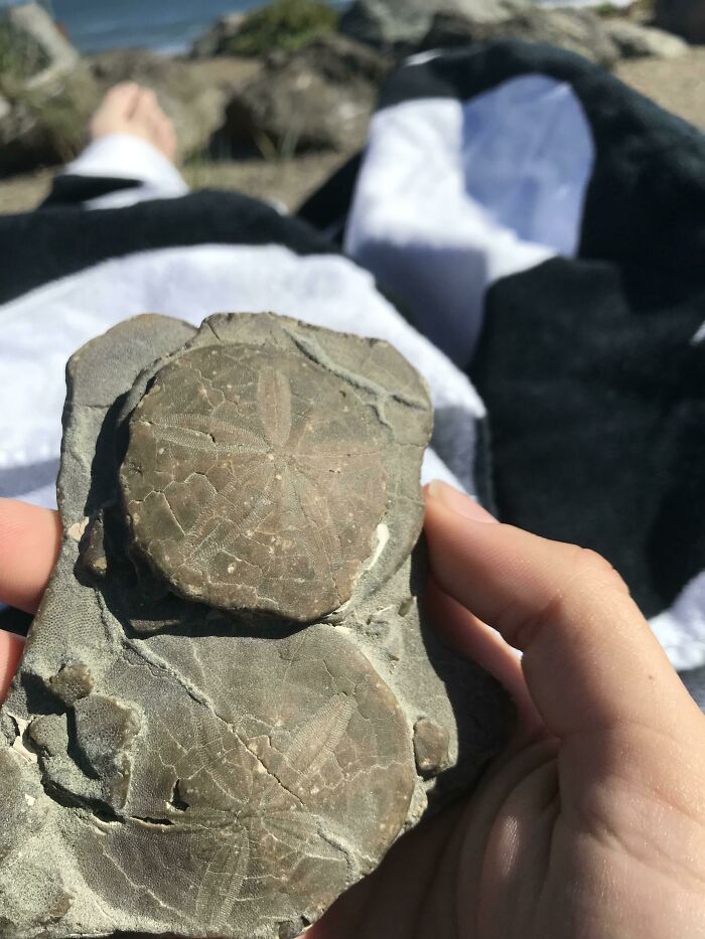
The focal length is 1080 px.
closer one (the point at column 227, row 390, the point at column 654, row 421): point at column 227, row 390
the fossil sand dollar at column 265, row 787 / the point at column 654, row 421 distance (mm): 142
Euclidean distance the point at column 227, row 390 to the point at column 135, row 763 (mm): 73
